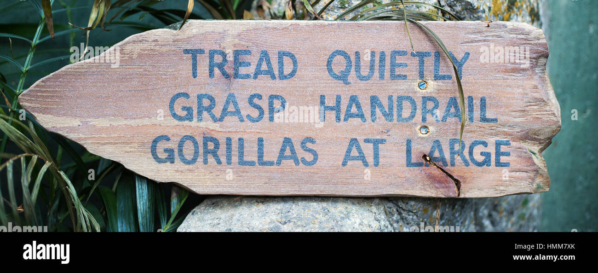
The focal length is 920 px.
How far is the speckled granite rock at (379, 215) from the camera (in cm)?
90.1
